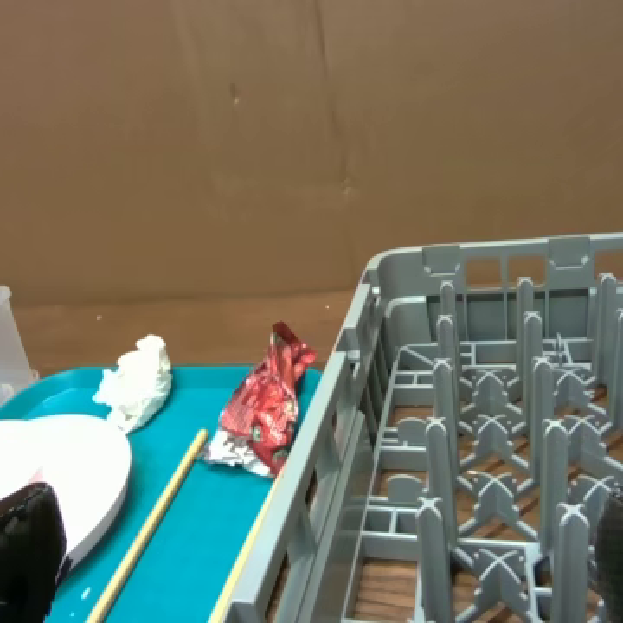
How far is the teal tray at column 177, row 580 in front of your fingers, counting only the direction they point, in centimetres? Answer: Around 15.1 cm to go.
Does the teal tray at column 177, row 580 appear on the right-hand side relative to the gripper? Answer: no
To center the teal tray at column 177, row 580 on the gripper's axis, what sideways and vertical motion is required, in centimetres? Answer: You'd move 8.5 cm to the left and 19.9 cm down.
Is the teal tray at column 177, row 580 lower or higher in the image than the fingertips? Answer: In the image, the teal tray at column 177, row 580 appears lower than the fingertips.
